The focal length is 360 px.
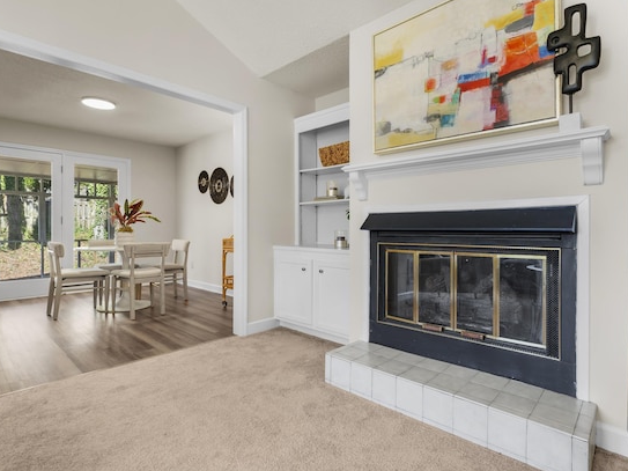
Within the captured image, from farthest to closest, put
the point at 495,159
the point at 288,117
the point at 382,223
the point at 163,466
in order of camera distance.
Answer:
the point at 288,117, the point at 382,223, the point at 495,159, the point at 163,466

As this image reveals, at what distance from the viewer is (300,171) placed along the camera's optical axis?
3.89 metres

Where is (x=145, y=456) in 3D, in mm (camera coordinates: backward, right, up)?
(-1668, -751, -989)

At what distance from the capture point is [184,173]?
6.81m

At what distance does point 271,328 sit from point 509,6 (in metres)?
3.19

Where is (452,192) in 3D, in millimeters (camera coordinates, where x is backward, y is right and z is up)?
(-2193, 861, 265)

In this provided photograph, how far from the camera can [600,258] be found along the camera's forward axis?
1.64 m

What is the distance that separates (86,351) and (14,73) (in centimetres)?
288

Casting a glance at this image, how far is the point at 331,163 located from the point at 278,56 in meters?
1.06

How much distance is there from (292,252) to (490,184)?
2001mm

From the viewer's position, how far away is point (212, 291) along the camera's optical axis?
238 inches

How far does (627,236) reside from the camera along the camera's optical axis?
1.56 meters

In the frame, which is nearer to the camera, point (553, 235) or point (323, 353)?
point (553, 235)

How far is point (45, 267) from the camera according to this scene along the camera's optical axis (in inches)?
228

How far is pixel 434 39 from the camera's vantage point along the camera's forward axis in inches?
88.5

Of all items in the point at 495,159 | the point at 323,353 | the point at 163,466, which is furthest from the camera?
the point at 323,353

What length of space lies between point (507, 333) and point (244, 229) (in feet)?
7.95

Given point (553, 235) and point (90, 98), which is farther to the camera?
point (90, 98)

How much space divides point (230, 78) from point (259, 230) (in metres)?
1.44

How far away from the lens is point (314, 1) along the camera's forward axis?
272 centimetres

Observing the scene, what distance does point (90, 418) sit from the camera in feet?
6.66

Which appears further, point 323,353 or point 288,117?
point 288,117

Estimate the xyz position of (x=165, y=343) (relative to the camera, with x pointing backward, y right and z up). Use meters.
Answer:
(-3.33, -1.31, -0.96)
